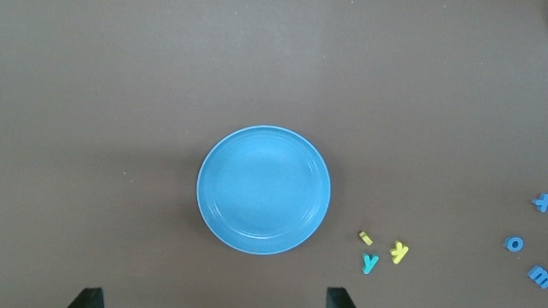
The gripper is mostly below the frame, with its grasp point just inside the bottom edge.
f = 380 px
distance camera to the blue plate seen at x=263, y=178 (centimeters): 57
the blue plate seen at x=263, y=178 lateral side vs the fingertips: right
